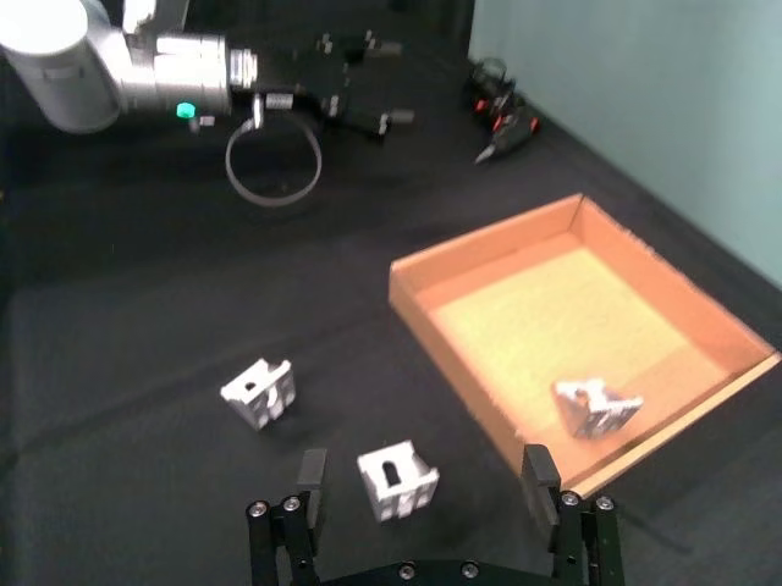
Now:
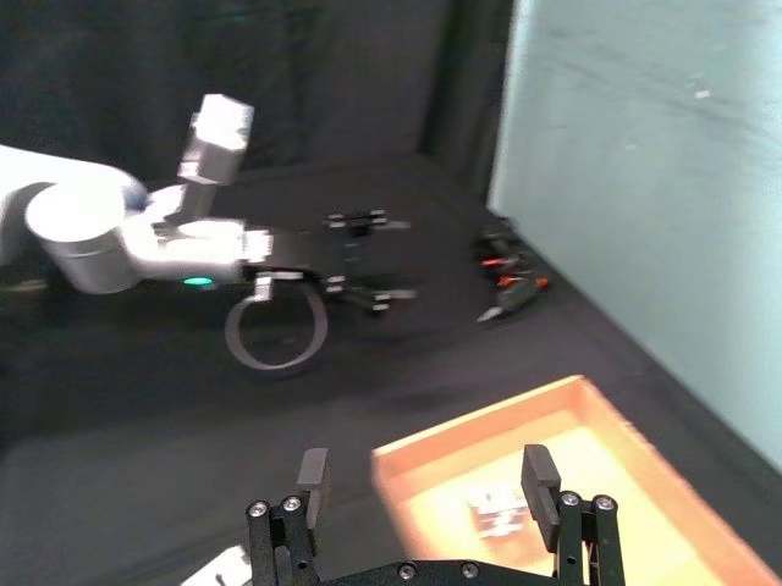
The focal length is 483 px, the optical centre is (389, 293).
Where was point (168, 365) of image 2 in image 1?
[162, 214]
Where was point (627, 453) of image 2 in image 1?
[628, 263]
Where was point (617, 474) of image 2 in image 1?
[617, 288]
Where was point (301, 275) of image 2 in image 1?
[293, 102]
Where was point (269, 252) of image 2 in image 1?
[258, 73]
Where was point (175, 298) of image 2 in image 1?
[158, 152]
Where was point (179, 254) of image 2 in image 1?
[159, 75]
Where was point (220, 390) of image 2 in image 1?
[222, 233]
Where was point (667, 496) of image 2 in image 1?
[666, 294]
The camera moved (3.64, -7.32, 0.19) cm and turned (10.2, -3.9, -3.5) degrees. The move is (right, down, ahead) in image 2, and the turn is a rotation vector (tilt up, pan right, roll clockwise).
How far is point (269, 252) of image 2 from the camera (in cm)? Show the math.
In image 1: (258, 73)
Lens distortion: small
Without the rotation = (258, 73) rotated by (-10.2, 3.9, 3.5) degrees = (310, 166)
Parallax in y = 166 - 252 = -86 px
Pixels from centre = 166 - 293 = -127 px
Depth = (focal length × move down - pixels from centre × move ahead) / parallax = (483 × (-7.32) - (-127) × 0.19) / (-86) = (-3535.56 - (-24.13)) / (-86) = -3511.43 / (-86) = 40.8 cm
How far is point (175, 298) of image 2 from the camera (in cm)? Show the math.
In image 1: (158, 152)
Lens distortion: small
Without the rotation = (158, 152) rotated by (-10.2, 3.9, 3.5) degrees = (211, 232)
Parallax in y = 232 - 298 = -66 px
Pixels from centre = 232 - 293 = -61 px
Depth = (focal length × move down - pixels from centre × move ahead) / parallax = (483 × (-7.32) - (-61) × 0.19) / (-66) = (-3535.56 - (-11.59)) / (-66) = -3523.97 / (-66) = 53.4 cm
